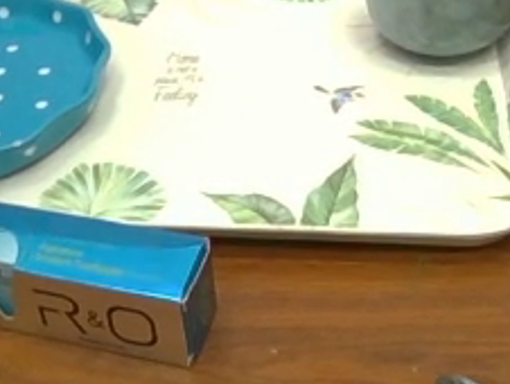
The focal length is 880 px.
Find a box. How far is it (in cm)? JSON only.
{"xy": [104, 283], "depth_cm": 38.9}
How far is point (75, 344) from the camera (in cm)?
42.7
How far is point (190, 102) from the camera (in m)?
0.55
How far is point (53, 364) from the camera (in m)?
0.42
